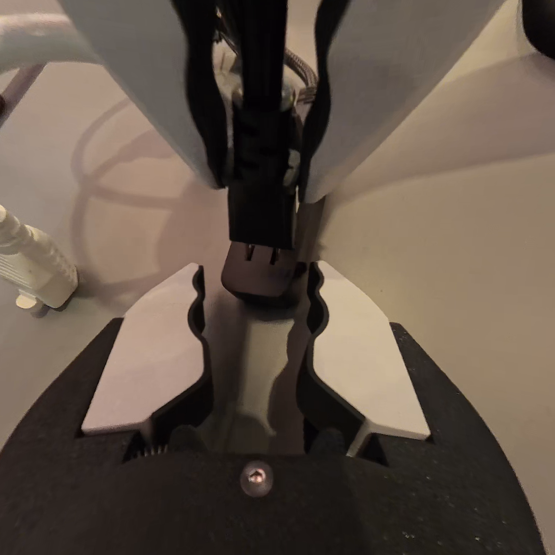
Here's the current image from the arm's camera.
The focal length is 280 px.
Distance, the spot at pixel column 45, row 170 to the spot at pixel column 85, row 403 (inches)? 8.5
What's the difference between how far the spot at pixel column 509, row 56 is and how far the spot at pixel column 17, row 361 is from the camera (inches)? 2.6
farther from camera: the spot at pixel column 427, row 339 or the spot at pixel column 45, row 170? spot at pixel column 45, row 170
